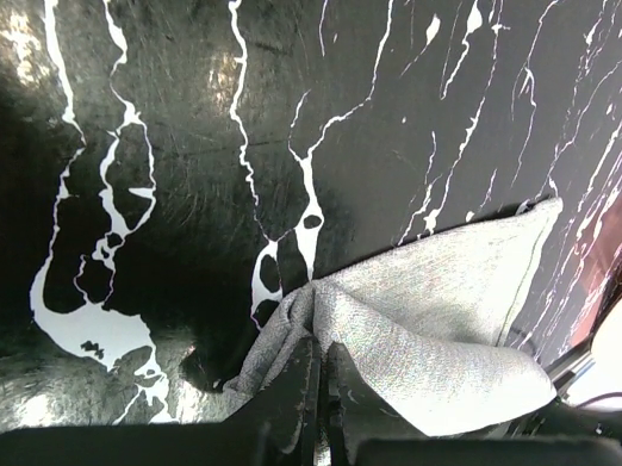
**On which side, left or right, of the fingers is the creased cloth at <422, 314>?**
Right

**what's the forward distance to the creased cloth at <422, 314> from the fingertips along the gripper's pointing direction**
About 0.047 meters

